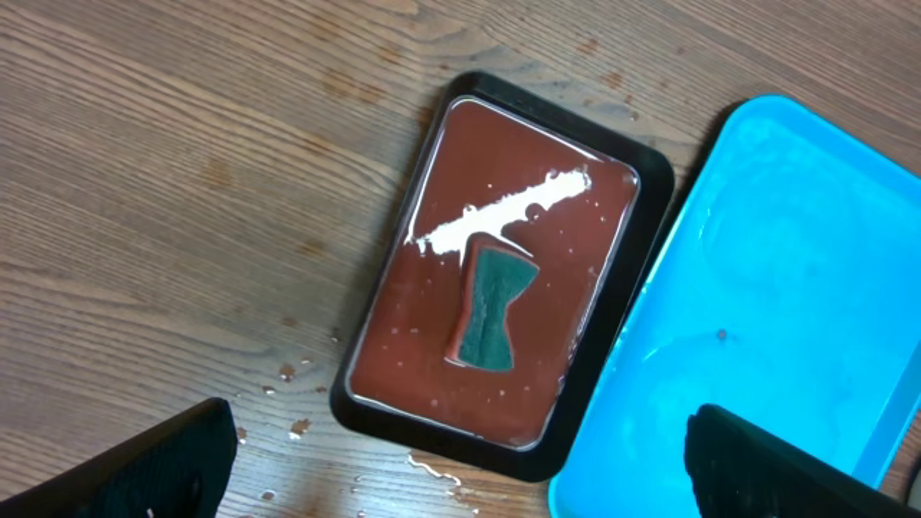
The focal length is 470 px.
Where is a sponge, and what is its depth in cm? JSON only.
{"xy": [500, 272], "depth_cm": 35.1}
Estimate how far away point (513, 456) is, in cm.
38.3
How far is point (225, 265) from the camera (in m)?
0.346
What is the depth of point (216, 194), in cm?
34.1
